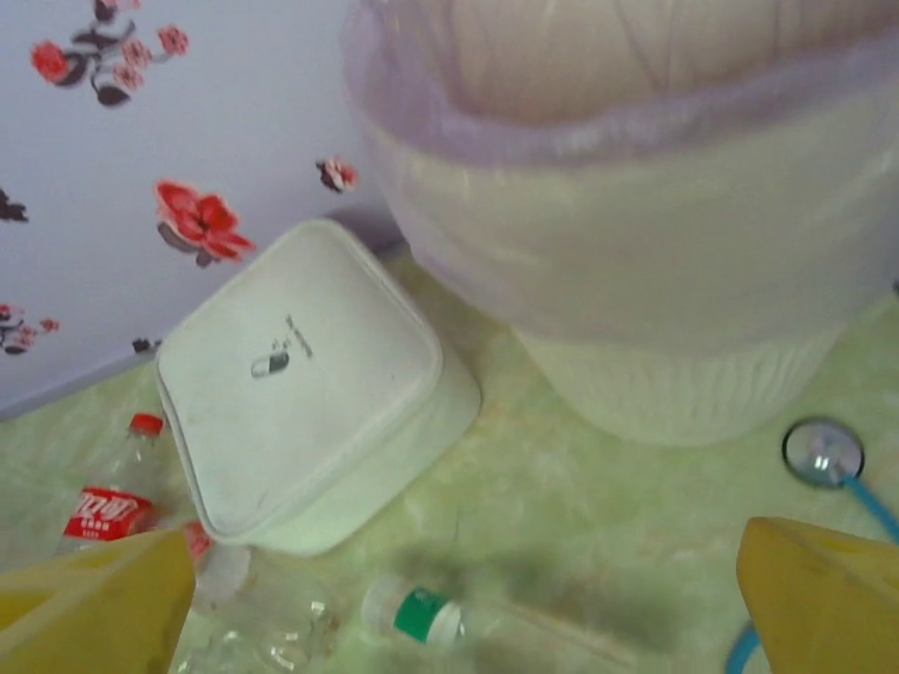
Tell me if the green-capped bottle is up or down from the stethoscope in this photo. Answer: Down.
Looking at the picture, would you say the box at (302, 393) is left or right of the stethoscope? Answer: Left.
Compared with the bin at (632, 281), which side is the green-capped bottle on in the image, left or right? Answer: Left.
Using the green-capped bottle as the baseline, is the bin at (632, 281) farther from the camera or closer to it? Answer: Closer.
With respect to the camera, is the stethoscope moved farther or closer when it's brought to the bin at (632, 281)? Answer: Closer.
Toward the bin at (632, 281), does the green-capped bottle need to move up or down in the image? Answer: Up.
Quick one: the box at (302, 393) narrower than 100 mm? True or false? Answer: False.
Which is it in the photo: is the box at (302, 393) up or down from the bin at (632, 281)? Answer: Down.
